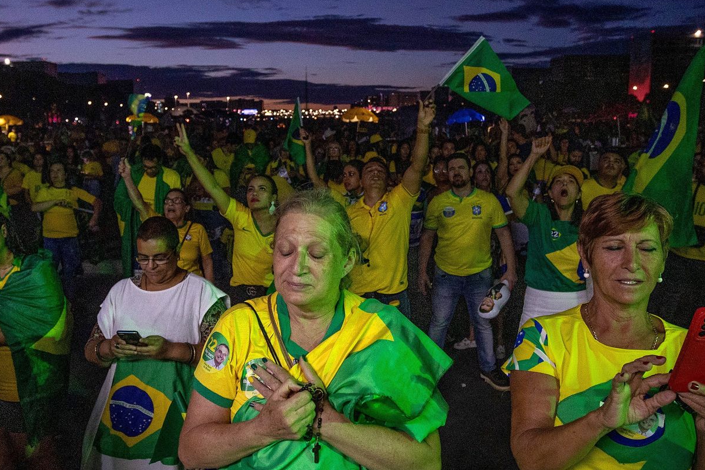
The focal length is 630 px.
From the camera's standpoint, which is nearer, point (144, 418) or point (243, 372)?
point (243, 372)

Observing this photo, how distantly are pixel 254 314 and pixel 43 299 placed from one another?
2206mm

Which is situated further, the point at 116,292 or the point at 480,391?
the point at 480,391

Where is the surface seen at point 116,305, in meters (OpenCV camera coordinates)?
(-1.29, 0.38, 3.45)

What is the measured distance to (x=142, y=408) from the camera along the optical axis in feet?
10.7

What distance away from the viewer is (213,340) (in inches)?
81.8

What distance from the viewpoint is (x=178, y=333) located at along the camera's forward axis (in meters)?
3.40

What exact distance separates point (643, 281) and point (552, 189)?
341 cm

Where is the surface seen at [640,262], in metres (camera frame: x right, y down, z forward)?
(0.95, 0.09, 2.07)

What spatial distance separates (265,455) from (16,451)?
2599 mm

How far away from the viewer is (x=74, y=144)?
18797 millimetres

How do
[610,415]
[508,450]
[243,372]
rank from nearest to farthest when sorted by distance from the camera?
[610,415] < [243,372] < [508,450]

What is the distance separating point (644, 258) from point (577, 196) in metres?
3.44

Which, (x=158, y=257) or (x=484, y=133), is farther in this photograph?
(x=484, y=133)

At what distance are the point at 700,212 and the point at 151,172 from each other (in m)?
6.49

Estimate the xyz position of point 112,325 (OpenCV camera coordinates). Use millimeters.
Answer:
(-1303, 489, 3430)

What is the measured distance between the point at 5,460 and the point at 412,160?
3.65m

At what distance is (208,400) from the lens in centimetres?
202

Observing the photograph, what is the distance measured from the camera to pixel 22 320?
369 cm

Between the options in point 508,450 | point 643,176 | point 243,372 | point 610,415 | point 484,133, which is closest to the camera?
point 610,415

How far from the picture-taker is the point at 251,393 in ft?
6.52

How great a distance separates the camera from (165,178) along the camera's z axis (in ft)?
26.8

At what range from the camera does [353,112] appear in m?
30.0
